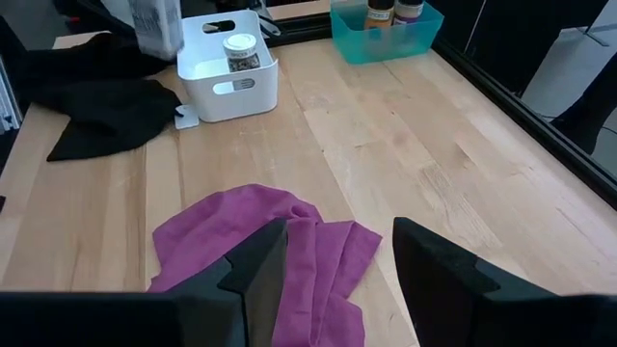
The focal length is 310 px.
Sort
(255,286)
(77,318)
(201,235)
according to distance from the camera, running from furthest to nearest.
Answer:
(201,235) → (255,286) → (77,318)

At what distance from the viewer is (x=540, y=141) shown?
17.27 inches

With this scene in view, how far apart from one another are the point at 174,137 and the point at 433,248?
451 mm

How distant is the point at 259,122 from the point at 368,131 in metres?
0.165

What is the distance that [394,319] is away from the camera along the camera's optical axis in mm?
294

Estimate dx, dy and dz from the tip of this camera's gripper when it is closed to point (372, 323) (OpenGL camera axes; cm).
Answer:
(4.7, -12.1, -18.3)

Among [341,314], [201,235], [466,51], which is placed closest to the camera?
[341,314]

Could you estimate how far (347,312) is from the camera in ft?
0.907

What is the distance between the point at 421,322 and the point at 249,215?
28.6cm

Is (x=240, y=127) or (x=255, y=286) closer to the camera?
(x=255, y=286)

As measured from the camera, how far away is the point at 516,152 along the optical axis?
1.415 ft

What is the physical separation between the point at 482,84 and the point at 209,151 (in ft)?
1.484

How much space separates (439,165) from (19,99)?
0.650m

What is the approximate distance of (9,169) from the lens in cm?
41.9

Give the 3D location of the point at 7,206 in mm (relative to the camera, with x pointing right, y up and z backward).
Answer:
(-375, -38, -380)

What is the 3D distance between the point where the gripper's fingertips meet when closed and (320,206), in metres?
0.269

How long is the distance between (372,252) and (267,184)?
0.513ft

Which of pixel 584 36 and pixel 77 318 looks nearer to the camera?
pixel 77 318

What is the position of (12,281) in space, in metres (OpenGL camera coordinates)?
(-0.309, -0.110, -0.319)

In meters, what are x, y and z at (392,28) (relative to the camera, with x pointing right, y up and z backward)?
(0.141, 0.256, -0.539)

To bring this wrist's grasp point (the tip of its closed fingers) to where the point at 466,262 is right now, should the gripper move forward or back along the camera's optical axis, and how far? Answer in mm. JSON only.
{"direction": "back", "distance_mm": 39}

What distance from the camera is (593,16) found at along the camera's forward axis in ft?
7.625

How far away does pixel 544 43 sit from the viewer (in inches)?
65.52

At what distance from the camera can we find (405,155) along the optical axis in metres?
0.430

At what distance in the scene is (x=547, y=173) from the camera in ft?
1.334

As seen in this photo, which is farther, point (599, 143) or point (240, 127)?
point (599, 143)

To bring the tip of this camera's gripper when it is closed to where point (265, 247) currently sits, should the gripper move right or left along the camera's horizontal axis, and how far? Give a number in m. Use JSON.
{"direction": "left", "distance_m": 0.022}
